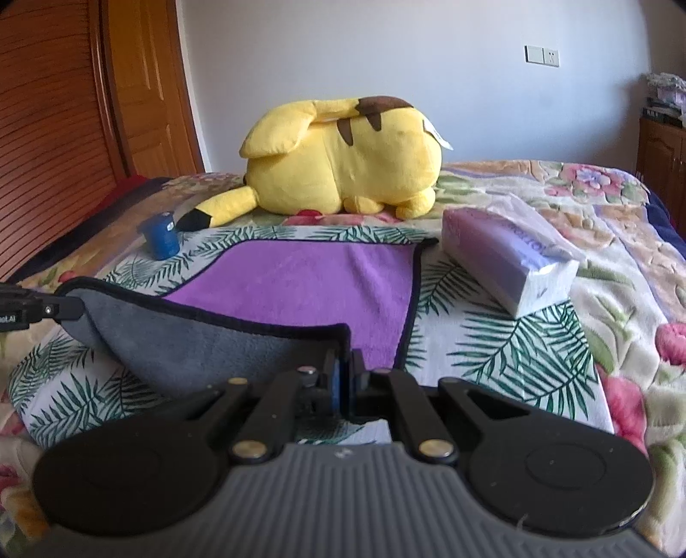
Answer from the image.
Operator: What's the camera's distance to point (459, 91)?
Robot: 1185 millimetres.
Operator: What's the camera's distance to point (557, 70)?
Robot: 949 millimetres.
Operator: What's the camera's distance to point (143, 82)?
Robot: 1161 millimetres.
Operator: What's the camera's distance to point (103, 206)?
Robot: 682 millimetres.
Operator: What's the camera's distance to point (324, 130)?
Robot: 535 millimetres.
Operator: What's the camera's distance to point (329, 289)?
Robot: 336 millimetres.
